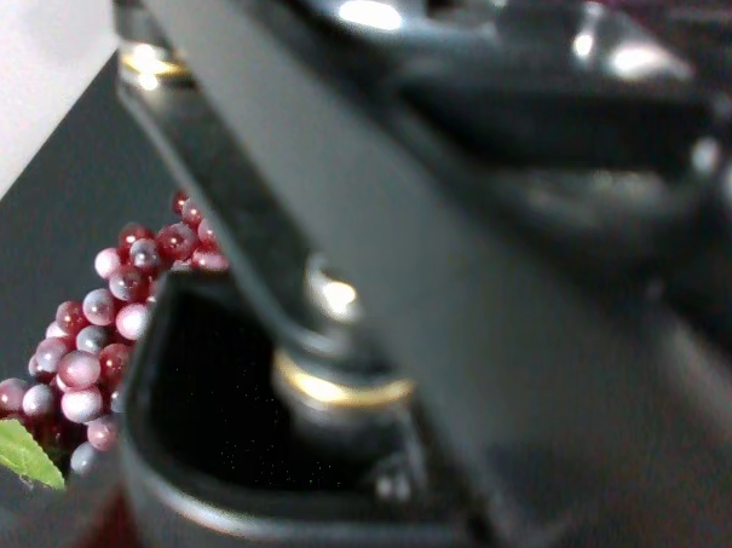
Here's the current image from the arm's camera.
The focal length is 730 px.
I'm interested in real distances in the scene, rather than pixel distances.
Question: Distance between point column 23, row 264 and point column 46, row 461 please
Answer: 14.1 centimeters

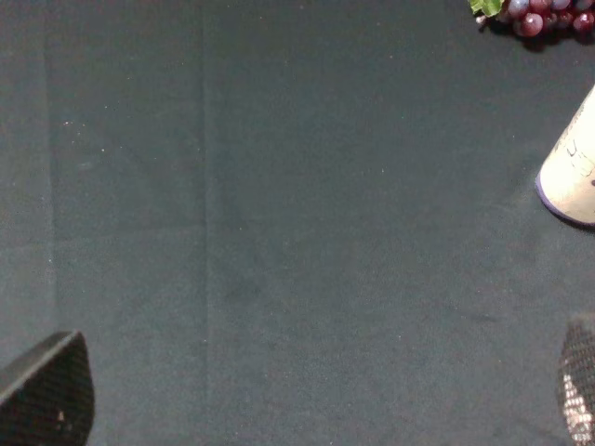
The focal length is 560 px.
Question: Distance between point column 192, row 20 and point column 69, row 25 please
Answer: 10.3 centimeters

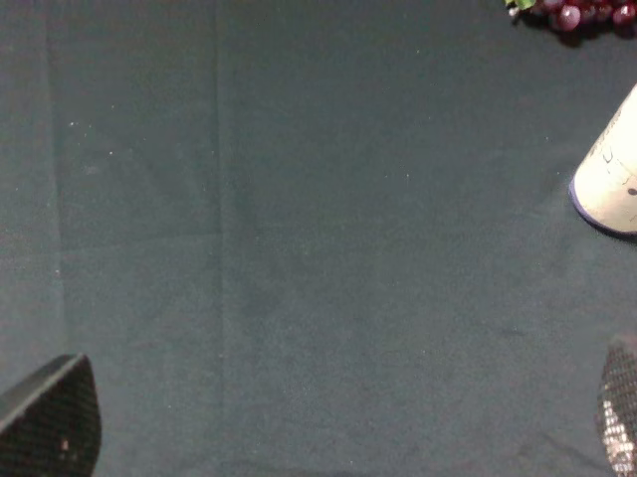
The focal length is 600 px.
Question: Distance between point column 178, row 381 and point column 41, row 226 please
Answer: 13.9 centimeters

